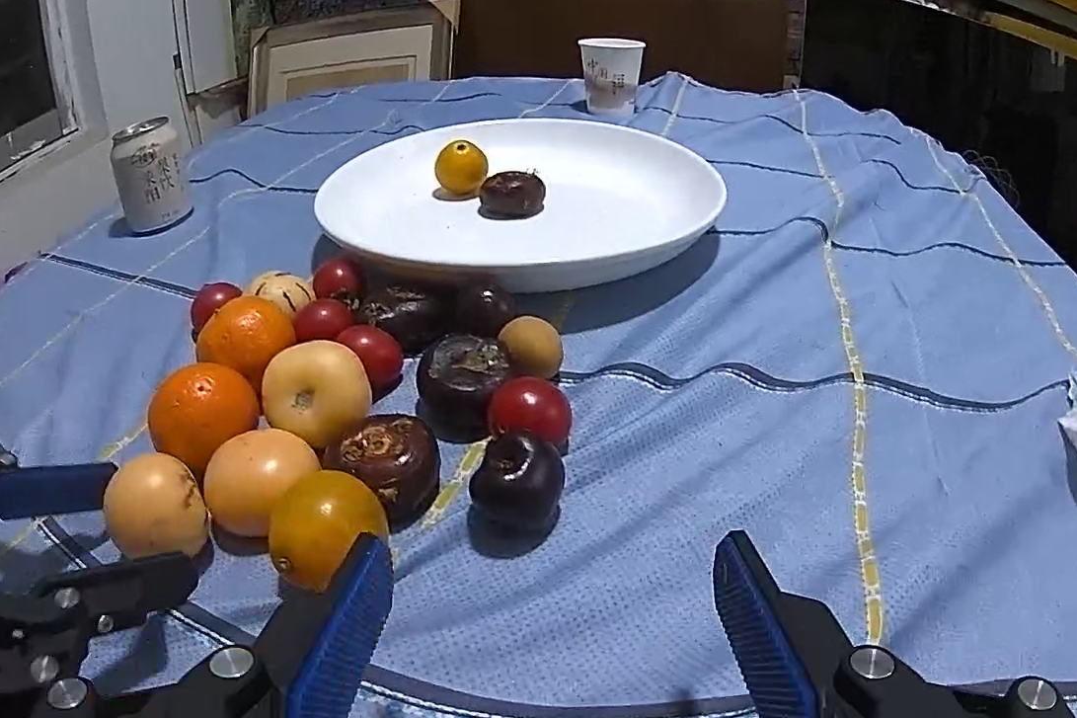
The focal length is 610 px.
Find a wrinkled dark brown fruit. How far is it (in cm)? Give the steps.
Location: (390, 452)
Edge pixels: (355, 427), (435, 498)
Apparent span = sqrt((435 - 355)^2 + (498 - 427)^2) = 107 px
Physical span: about 3.8 cm
Depth = focal length * physical span / apparent span = 610 * 3.8 / 107 = 21.7 cm
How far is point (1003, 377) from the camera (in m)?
0.250
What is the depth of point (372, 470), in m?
0.194
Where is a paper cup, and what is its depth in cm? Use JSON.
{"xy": [609, 59], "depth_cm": 58.1}
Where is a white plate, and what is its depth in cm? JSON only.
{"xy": [631, 198], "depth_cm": 40.3}
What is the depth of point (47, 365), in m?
0.274
